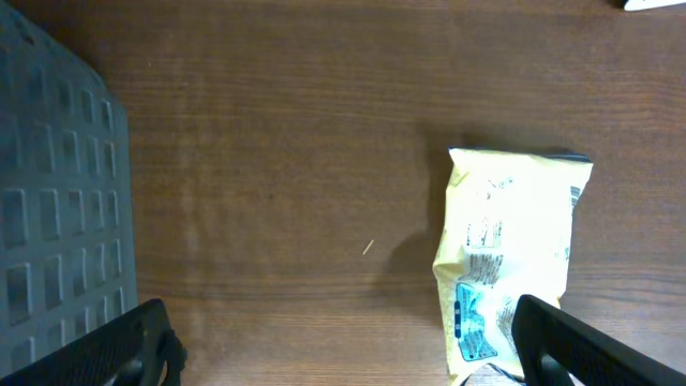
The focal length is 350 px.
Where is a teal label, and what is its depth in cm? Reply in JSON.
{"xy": [477, 350], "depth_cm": 26.9}
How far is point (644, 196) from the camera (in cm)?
32.6
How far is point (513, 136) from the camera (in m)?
0.323
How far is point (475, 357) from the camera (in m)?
0.269
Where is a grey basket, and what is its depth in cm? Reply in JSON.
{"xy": [68, 269], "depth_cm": 21.6}
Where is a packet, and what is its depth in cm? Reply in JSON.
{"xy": [512, 192], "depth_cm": 29.4}
